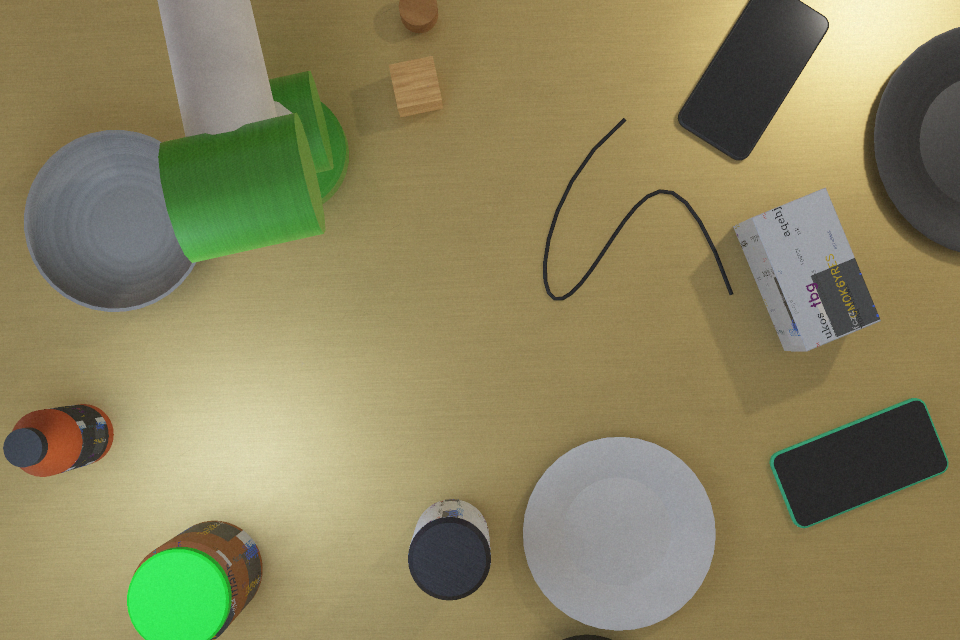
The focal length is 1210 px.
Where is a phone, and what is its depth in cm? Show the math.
Pixel: (859, 462)
Edge pixels: (781, 493), (936, 431)
Size in the image = √((936 − 781)² + (493 − 431)²) = 167 px
Real size ≈ 14.9 cm
Depth = focal length × real size / size in the image = 1210 × 14.9 / 167 = 108.0 cm
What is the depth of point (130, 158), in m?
1.068
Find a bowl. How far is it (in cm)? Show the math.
Pixel: (104, 223)
Edge pixels: (78, 138), (127, 310)
Size in the image = √((127 − 78)² + (310 − 138)²) = 179 px
Real size ≈ 15.3 cm
Depth = focal length × real size / size in the image = 1210 × 15.3 / 179 = 103.4 cm
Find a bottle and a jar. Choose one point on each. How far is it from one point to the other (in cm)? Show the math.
Bottle: at (59, 439), depth ≈ 96.1 cm
Jar: at (195, 583), depth ≈ 93.7 cm
Offset across the image ≈ 15.7 cm
Depth offset = 96.1 − 93.7 = 2.4 cm
Total distance = √(offset across the image² + depth offset²) = √(15.7² + 2.4²) = 15.9 cm
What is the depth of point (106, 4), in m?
1.087
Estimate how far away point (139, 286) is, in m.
1.067
